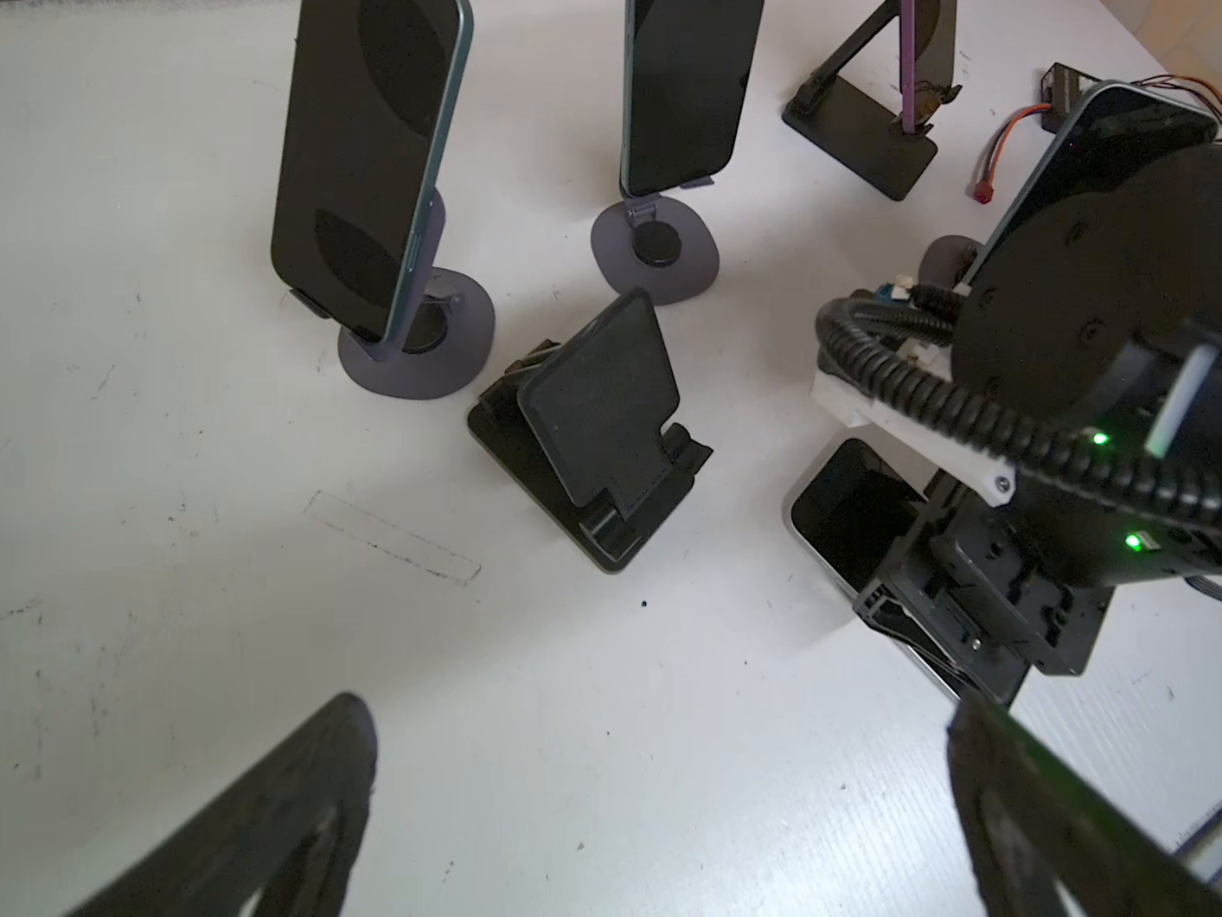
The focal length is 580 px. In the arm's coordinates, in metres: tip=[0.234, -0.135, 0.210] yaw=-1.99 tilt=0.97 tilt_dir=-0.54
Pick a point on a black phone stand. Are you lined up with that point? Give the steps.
Black phone stand: pixel (571, 417)
Where the gripper would land if lowered straight down: (584, 731)
Gap right in the picture: about -0.017 m
Gap up in the picture: about 0.101 m
Picture right, in the arm's axes = (cos(yaw), sin(yaw)) = (cos(-1.99), sin(-1.99)) = (-0.407, -0.913)
Picture up, in the arm's axes = (-sin(yaw), cos(yaw)) = (0.913, -0.407)
Move = gap right * picture right + gap up * picture up = -0.017 * (-0.407, -0.913) + 0.101 * (0.913, -0.407) = (0.099, -0.026) m
Target = tip + move = (0.234, -0.135) + (0.099, -0.026) = (0.333, -0.161) m
Distance to move = sqrt(0.099^2 + (-0.026)^2) = 0.102 m
Lined up (within 0.02 m)? 0.102 >= 0.02, so no
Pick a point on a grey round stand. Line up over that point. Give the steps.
Grey round stand: pixel (651, 240)
Where the gripper would land if lowered straight down: (584, 731)
Gap right in the picture: about 0.026 m
Gap up in the picture: about 0.266 m
Picture right, in the arm's axes = (cos(yaw), sin(yaw)) = (cos(-1.99), sin(-1.99)) = (-0.407, -0.913)
Picture up, in the arm's axes = (-sin(yaw), cos(yaw)) = (0.913, -0.407)
Move = gap right * picture right + gap up * picture up = 0.026 * (-0.407, -0.913) + 0.266 * (0.913, -0.407) = (0.232, -0.132) m
Target = tip + move = (0.234, -0.135) + (0.232, -0.132) = (0.466, -0.267) m
Distance to move = sqrt(0.232^2 + (-0.132)^2) = 0.267 m
Lined up before moving (within 0.02 m)? 0.267 >= 0.02, so no
